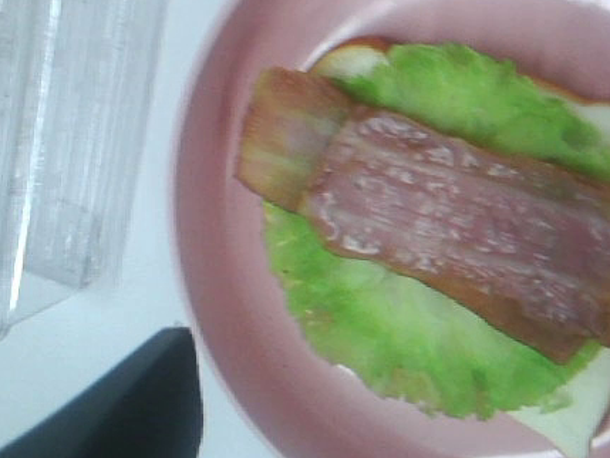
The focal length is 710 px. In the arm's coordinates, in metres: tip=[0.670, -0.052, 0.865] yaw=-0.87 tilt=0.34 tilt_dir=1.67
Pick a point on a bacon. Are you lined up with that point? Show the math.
Bacon: at (549, 251)
Spot straight below the gripper: (476, 237)
Offset right in the image ≈ 0.021 m
Offset up in the image ≈ -0.002 m
Image right, in the arm's axes = (cos(yaw), sin(yaw)) = (cos(-0.87), sin(-0.87)) = (0.645, -0.764)
Image up, in the arm's axes = (-sin(yaw), cos(yaw)) = (0.764, 0.645)
Move = offset right × image right + offset up × image up = 0.021 × (0.645, -0.764) + (-0.002) × (0.764, 0.645) = (0.012, -0.017) m
New position = tip + move = (0.670, -0.052) + (0.012, -0.017) = (0.682, -0.069) m
Distance to move = √(0.012² + (-0.017)²) = 0.021 m
Lined up (within 0.02 m)? 0.021 ≥ 0.02, so no
